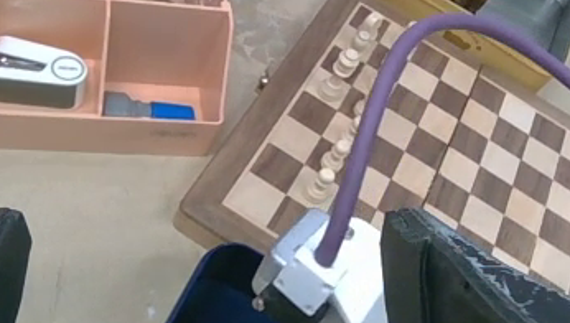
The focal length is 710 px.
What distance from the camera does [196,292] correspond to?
1.486 feet

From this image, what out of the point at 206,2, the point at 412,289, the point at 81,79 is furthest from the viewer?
the point at 206,2

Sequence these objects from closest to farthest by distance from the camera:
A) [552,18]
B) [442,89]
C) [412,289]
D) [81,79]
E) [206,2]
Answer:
[412,289]
[81,79]
[206,2]
[442,89]
[552,18]

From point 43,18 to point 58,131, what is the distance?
0.073m

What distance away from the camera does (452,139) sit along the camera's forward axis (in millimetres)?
567

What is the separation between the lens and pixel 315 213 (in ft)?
0.954

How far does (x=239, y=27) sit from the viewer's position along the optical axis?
0.591 meters

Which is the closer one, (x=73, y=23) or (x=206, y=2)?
(x=73, y=23)

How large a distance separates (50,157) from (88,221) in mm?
53

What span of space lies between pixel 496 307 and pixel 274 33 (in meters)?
0.523

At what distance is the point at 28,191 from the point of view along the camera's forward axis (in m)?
0.452

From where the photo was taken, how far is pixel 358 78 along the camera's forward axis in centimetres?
56.9

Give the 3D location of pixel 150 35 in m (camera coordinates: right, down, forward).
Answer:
(-0.093, -0.087, 0.478)

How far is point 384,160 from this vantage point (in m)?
0.532

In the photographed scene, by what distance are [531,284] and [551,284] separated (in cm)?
45.2

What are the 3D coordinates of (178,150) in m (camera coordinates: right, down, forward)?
(-0.076, -0.008, 0.499)

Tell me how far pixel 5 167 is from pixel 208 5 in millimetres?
182

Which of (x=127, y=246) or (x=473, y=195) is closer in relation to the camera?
(x=127, y=246)

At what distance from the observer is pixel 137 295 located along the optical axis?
0.443 metres

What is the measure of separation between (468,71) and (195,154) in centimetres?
25.8

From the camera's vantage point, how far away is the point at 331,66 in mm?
566

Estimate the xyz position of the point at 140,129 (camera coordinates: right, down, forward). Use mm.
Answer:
(-96, -22, 467)

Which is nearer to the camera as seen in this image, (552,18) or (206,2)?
(206,2)
